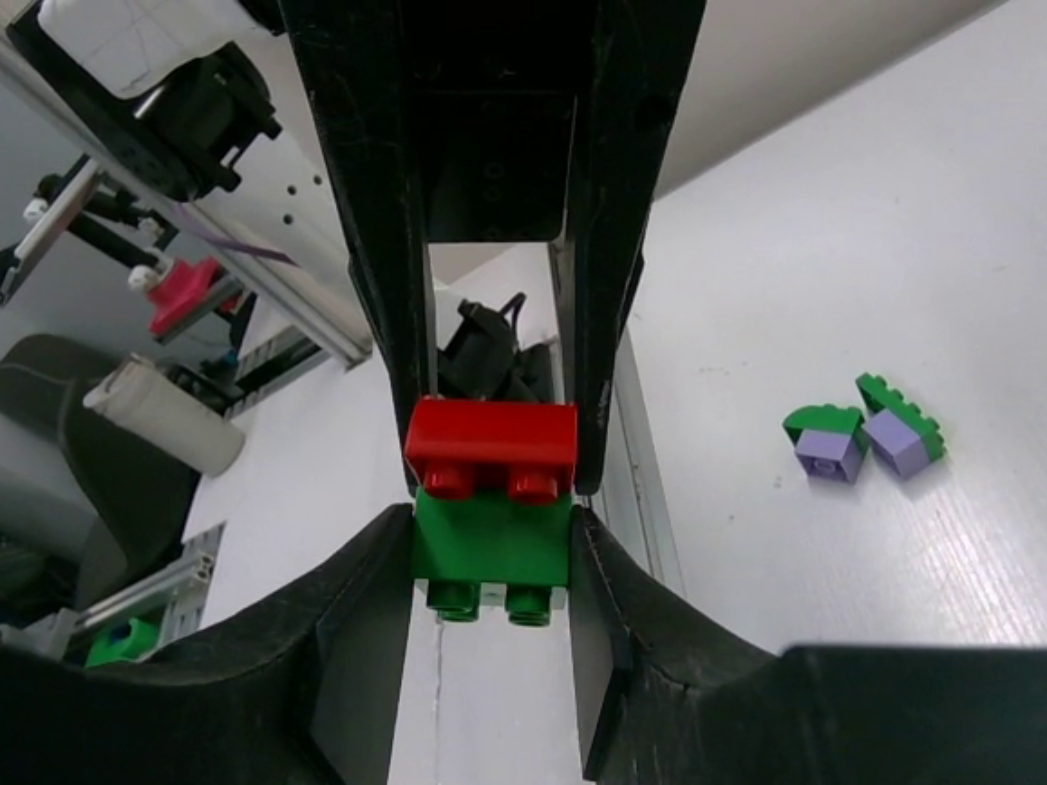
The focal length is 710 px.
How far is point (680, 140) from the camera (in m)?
0.772
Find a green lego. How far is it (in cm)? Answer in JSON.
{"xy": [877, 397], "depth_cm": 45.4}
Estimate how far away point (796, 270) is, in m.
0.597
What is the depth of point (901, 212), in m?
0.567
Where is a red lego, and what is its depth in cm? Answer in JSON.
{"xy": [463, 444], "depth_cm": 13.1}
